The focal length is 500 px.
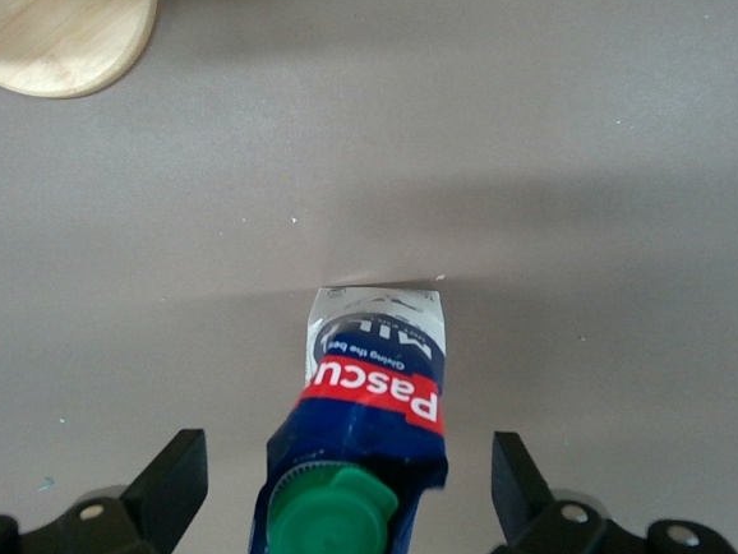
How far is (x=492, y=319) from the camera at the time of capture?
1.024 ft

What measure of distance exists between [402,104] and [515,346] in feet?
0.543

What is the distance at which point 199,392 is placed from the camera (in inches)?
12.91

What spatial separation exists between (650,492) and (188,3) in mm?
429

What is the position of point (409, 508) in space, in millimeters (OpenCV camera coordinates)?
(11, 62, 131)

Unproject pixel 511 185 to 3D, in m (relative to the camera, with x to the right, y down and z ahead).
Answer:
(0.085, -0.054, 0.292)

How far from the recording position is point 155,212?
0.985ft

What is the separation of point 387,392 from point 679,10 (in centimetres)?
27.6

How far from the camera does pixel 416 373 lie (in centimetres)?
15.9

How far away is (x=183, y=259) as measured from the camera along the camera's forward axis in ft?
1.007

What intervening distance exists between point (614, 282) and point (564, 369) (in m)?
0.064

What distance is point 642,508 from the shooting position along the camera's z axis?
344 millimetres

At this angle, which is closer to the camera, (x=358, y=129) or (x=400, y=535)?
(x=400, y=535)

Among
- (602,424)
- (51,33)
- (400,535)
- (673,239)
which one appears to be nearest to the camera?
(400,535)

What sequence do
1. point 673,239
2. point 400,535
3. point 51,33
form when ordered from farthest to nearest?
1. point 673,239
2. point 51,33
3. point 400,535

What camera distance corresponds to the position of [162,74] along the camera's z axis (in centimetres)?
28.2

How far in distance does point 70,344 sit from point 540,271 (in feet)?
0.994

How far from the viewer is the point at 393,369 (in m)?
0.156

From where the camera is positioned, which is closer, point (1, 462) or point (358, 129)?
point (358, 129)

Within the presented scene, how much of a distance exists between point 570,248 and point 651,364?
3.87 inches

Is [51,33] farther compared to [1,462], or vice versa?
[1,462]

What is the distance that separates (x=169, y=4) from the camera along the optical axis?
0.273 m

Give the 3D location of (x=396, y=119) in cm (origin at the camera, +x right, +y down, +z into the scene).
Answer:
(1.6, -9.1, 28.5)
